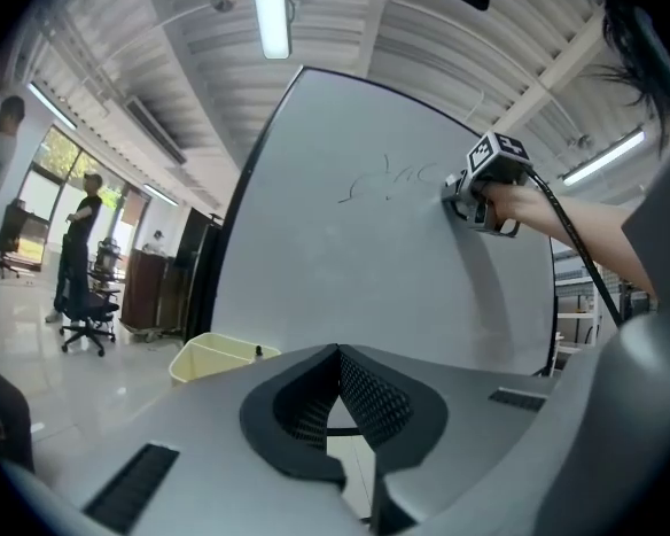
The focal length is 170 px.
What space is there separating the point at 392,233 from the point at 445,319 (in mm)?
205

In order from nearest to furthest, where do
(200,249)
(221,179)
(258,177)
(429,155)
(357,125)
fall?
(200,249) → (258,177) → (357,125) → (429,155) → (221,179)

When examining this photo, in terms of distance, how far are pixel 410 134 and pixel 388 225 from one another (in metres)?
0.292

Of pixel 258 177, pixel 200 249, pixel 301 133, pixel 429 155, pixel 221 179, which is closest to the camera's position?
pixel 200 249

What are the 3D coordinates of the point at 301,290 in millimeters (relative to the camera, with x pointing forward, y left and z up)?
(266, 53, -36)

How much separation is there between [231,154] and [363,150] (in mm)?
2815

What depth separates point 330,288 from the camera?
10.82 inches

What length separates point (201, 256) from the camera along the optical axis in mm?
232

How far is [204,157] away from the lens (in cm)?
219.6

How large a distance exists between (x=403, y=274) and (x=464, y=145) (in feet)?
1.722

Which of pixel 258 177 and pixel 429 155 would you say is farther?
pixel 429 155

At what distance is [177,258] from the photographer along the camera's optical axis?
147.8cm

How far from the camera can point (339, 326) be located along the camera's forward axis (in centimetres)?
27.0

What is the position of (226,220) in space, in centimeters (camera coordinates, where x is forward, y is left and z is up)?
(25.6, 18.2, 7.7)

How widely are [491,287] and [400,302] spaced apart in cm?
28.1

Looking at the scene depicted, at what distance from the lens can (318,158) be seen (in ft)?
0.985

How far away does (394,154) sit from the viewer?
338 mm

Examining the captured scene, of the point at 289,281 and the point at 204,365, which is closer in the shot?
the point at 204,365

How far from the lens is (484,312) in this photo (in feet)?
1.087

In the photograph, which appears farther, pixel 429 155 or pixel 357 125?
pixel 429 155

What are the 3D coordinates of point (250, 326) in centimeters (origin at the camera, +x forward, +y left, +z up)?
(24.6, 12.9, -9.1)

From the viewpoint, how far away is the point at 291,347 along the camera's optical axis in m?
0.253

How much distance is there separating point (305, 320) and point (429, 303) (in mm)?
230
